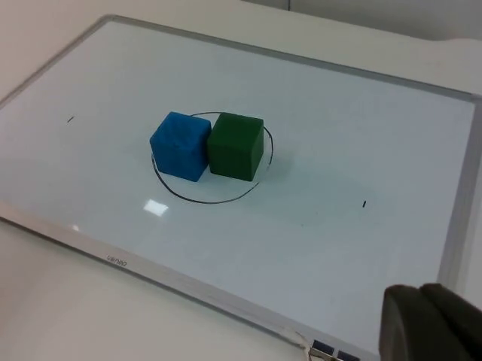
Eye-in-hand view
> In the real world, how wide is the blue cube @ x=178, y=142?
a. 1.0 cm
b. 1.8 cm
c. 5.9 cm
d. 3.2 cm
c
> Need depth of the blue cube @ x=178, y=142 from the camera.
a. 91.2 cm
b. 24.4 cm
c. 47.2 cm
c
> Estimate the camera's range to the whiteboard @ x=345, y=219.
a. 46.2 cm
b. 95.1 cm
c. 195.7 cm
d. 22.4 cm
a
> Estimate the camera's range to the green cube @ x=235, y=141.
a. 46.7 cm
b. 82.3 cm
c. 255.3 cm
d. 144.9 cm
a
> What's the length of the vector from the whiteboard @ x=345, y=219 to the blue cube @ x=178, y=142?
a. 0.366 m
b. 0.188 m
b
